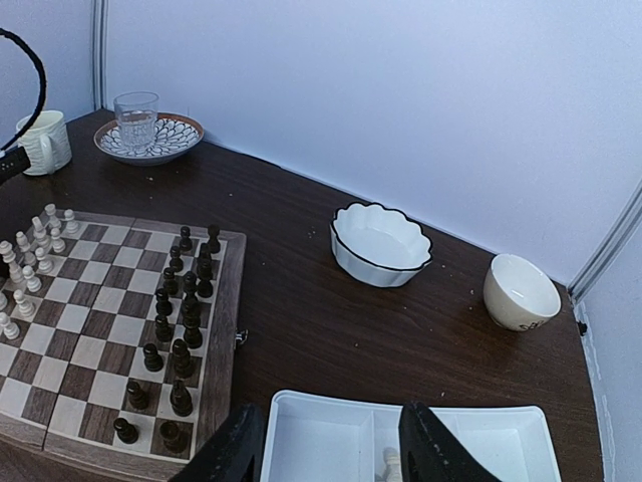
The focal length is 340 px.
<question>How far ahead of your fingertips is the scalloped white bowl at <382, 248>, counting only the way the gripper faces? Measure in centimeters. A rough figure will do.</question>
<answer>That'd be 37 cm.</answer>
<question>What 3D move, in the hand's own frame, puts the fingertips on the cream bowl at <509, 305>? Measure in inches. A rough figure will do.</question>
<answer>In the gripper frame, the offset from the fingertips to the cream bowl at <509, 305> is 9 in right, 5 in down and 10 in forward.</answer>
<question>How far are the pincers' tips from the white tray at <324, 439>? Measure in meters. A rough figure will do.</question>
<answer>Something like 0.20 m.</answer>
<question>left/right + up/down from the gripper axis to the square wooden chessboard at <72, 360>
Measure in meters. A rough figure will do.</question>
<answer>To line the gripper up with the square wooden chessboard at <72, 360> in its own frame, it should move 0.22 m left and 0.10 m down.</answer>
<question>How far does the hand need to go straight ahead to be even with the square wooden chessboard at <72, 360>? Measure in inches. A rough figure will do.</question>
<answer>Around 4 in forward.</answer>
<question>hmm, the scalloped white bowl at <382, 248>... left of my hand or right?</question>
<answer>Right, judging by the image.</answer>
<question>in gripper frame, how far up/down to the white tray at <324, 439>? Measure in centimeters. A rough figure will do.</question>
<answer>In the end effector's frame, the vertical correction needed to align with the white tray at <324, 439> is 17 cm down.</answer>
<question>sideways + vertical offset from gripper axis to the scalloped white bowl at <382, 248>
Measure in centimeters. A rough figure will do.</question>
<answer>To line the gripper up with the scalloped white bowl at <382, 248> in its own frame, it should move 8 cm right and 12 cm down.</answer>
